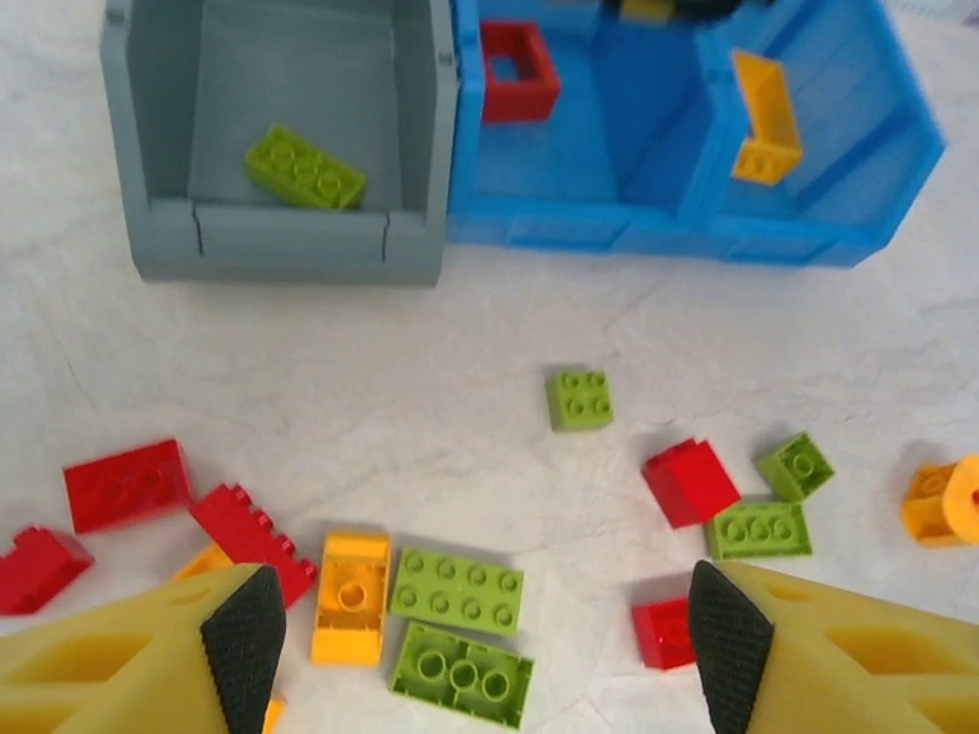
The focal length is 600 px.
With x growing to the right, is centre_x minus the green brick at x=306, y=165's x greater than zero?

Yes.

If you stood in front of the camera looking at it, would the green brick at x=306, y=165 be on your left?

No.

Turn the image a quarter turn counterclockwise. Which of the green brick at x=306, y=165 or the orange brick at x=351, y=595 would then be further right?

The orange brick.

To reach the grey bin at x=291, y=245 from the image centre, should the gripper move towards or away from the image's left edge?

Towards.

